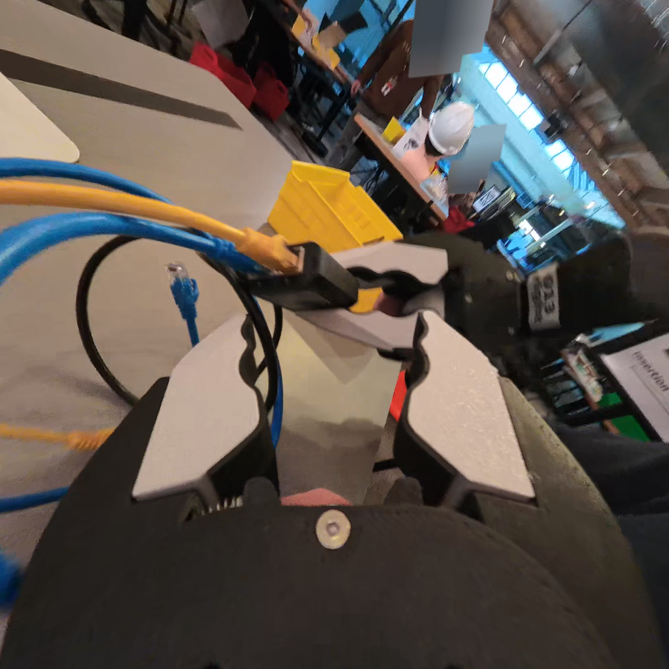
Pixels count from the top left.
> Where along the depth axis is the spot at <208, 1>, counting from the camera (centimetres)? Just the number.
245.5
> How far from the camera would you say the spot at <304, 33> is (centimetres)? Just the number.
265.8
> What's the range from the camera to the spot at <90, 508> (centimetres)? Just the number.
5.6
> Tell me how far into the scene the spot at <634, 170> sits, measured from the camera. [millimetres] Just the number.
4511
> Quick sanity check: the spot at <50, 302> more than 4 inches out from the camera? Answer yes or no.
Yes.
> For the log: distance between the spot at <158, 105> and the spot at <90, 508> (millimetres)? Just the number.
610
